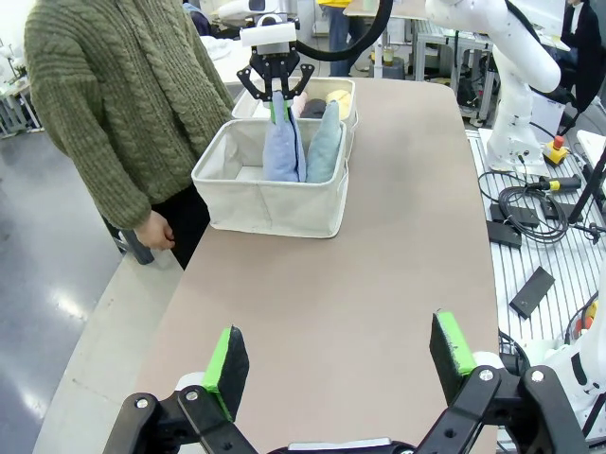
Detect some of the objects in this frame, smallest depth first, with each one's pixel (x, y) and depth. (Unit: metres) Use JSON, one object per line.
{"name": "light teal folded cloth", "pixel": [323, 150], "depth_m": 0.647}
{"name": "white fabric storage basket", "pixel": [228, 176], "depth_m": 0.777}
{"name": "white fabric storage basket", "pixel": [246, 107], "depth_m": 0.852}
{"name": "dark gray cloth", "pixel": [314, 109], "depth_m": 0.876}
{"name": "yellow cloth", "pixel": [343, 97], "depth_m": 0.882}
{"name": "pink cloth", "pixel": [299, 102], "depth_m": 0.905}

